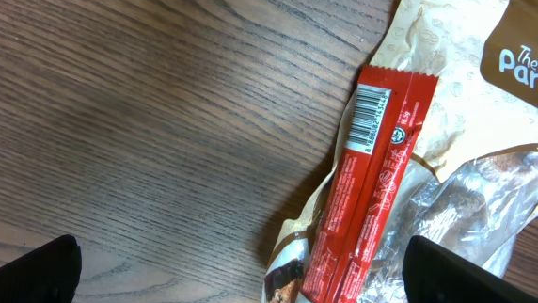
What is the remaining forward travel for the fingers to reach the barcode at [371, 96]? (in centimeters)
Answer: 7.3
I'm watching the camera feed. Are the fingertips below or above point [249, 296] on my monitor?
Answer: above
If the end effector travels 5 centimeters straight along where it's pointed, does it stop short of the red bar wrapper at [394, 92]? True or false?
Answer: true
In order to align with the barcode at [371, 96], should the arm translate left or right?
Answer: right
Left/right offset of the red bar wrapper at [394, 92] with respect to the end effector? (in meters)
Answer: right: 0.075
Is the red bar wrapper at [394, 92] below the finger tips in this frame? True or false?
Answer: false
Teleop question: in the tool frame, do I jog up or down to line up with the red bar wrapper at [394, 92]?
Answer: up
